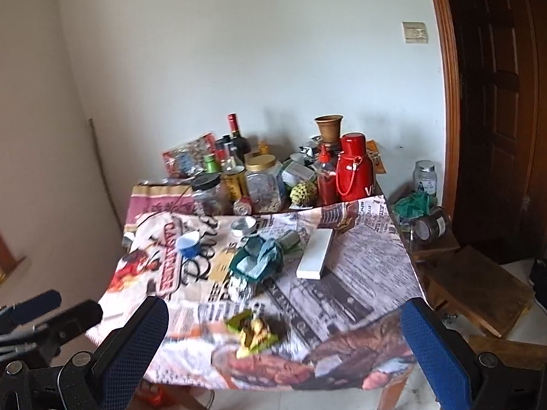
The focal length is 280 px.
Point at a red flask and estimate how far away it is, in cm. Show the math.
Position in the image: (356, 172)
Endpoints: (336, 168), (373, 165)
Apparent size = √((373 − 336)² + (168 − 165)²) = 37 px
Actual size ≈ 9.8 cm
Distance = focal length × actual size ÷ apparent size = 280 × 9.8 ÷ 37 = 74.2 cm
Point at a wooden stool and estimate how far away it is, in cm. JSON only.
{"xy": [469, 283], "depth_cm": 73.6}
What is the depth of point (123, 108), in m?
0.974
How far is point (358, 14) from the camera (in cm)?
72.5
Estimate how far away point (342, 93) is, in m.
0.896
